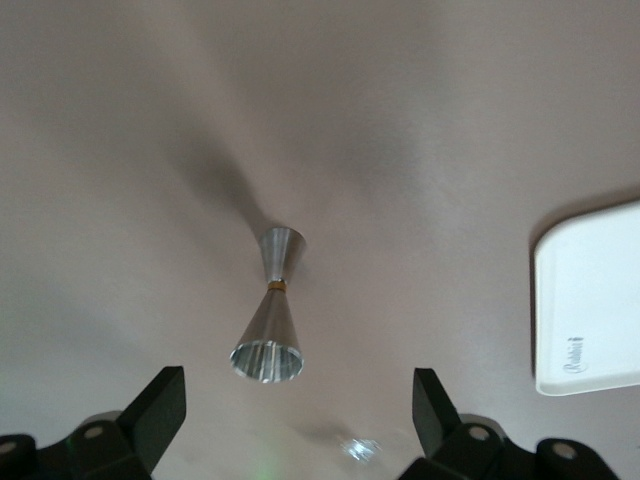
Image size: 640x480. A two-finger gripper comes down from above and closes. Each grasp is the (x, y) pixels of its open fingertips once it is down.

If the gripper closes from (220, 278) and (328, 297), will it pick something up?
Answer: No

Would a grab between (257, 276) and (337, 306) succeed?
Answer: No

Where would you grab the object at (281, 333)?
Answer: [[221, 321], [320, 331]]

